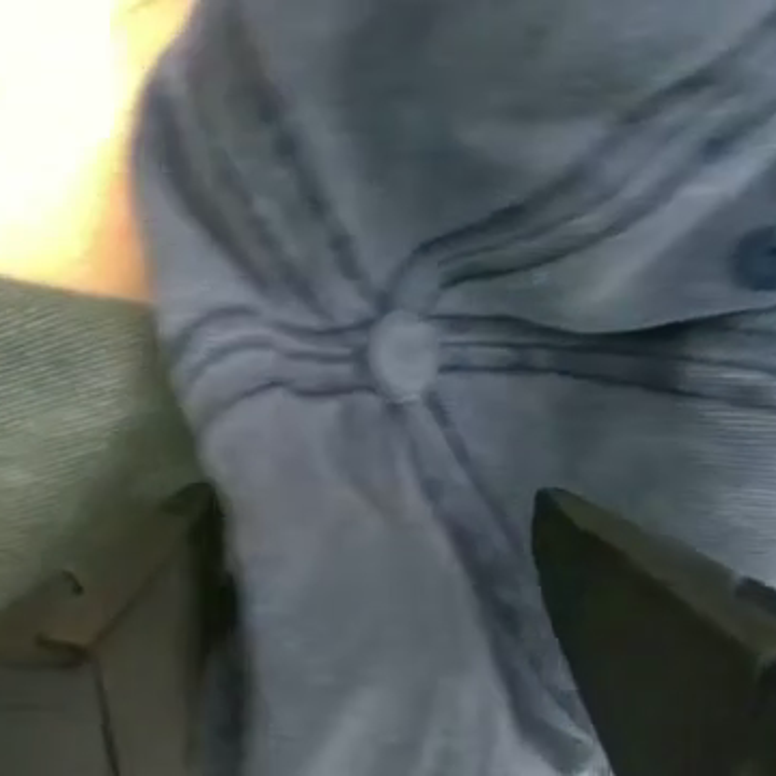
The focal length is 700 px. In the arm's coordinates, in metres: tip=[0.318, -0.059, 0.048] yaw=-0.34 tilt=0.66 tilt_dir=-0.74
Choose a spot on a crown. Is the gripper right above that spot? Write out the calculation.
Crown: at (492, 324)
Spot straight below the gripper: (387, 515)
Gap right in the picture ≈ 0.023 m
Gap up in the picture ≈ 0.025 m
Picture right, in the arm's axes = (cos(yaw), sin(yaw)) = (cos(-0.34), sin(-0.34)) = (0.943, -0.333)
Picture up, in the arm's axes = (-sin(yaw), cos(yaw)) = (0.333, 0.943)
Move = gap right × picture right + gap up × picture up = 0.023 × (0.943, -0.333) + 0.025 × (0.333, 0.943) = (0.030, 0.016) m
Target = tip + move = (0.318, -0.059) + (0.030, 0.016) = (0.348, -0.043) m
Distance to move = √(0.030² + 0.016²) = 0.034 m
Lined up (within 0.02 m)? 0.034 ≥ 0.02, so no
